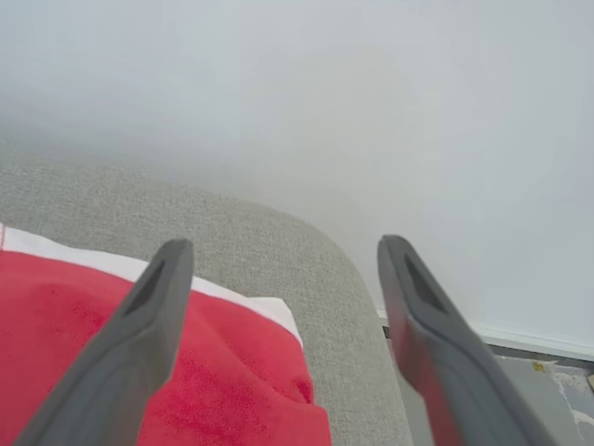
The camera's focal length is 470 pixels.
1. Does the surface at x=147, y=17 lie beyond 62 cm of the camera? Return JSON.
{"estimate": false}
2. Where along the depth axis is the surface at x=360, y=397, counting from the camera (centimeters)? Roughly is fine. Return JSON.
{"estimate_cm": 26}
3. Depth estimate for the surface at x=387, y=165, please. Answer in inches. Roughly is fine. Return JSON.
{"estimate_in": 17}
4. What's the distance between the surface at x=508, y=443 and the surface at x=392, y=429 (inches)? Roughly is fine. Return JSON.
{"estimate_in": 8}
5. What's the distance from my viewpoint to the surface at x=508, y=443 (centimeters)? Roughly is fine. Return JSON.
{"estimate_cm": 6}
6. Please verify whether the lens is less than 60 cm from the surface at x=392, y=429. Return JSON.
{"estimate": true}
